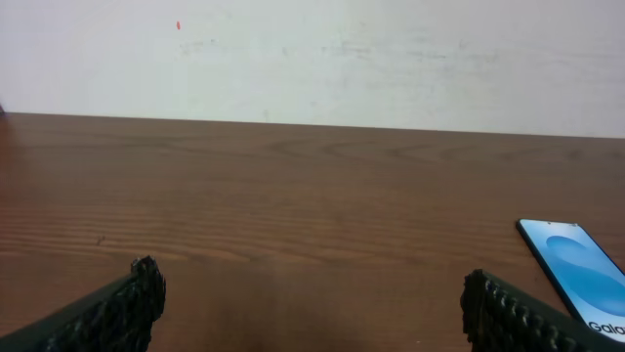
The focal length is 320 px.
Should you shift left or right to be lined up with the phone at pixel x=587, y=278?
right
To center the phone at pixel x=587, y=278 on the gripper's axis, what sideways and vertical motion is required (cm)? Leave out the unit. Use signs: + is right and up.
26.8, -15.3
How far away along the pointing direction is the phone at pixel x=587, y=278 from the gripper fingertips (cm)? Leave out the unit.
16.3
